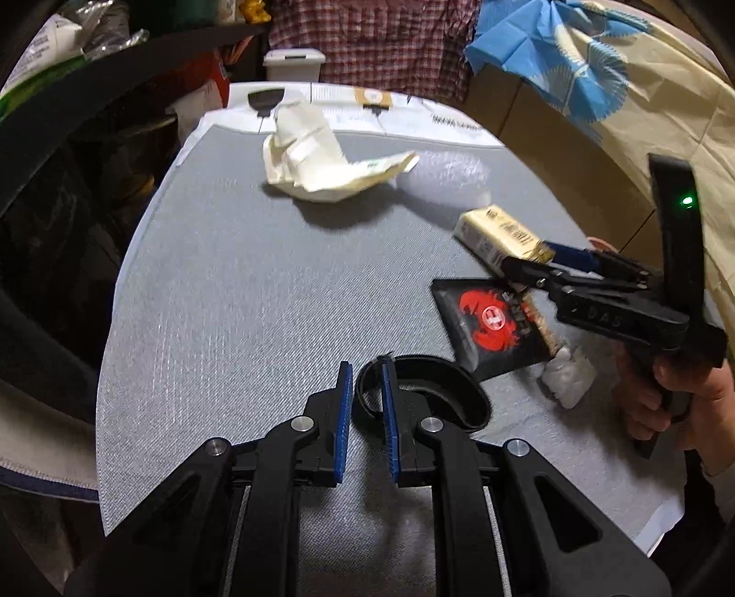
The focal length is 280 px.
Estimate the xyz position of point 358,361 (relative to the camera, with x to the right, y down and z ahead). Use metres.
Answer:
(-0.005, 0.033, 0.149)

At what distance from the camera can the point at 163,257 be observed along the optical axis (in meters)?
0.148

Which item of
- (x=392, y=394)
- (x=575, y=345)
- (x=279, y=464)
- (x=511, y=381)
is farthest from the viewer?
(x=575, y=345)

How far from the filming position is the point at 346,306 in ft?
0.548

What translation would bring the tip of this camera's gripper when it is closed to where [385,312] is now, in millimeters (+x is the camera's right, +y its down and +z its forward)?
(11, -27, 39)

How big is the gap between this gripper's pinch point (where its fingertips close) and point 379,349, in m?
0.026

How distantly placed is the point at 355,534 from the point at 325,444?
0.230 feet

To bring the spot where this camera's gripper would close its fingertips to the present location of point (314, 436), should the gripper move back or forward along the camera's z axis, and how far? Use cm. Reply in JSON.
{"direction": "back", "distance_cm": 5.6}

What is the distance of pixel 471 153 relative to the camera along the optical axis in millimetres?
333

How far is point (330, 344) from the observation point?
0.494 feet

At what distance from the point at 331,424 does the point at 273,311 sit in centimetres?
9.1

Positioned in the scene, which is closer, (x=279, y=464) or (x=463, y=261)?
(x=279, y=464)

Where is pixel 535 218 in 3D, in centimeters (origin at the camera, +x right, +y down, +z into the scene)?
(18.6, -8.9, 26.6)

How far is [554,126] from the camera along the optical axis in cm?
55.3

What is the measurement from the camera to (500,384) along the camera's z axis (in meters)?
0.154

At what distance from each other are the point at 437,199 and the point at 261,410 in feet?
0.660

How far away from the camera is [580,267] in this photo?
190 millimetres

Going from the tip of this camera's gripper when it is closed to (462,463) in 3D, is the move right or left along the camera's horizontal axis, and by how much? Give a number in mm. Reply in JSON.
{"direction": "right", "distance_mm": 24}

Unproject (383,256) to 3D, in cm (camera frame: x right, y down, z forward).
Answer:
(1.1, -3.0, 19.5)

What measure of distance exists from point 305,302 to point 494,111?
41.06 inches

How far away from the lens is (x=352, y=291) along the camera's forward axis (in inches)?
6.83

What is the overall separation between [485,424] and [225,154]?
0.309m

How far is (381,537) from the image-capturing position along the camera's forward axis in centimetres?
9.6

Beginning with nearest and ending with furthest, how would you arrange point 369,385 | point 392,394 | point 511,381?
point 392,394 < point 369,385 < point 511,381

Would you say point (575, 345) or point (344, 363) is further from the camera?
point (575, 345)

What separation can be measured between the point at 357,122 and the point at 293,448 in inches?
15.20

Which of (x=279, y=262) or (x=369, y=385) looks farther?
(x=279, y=262)
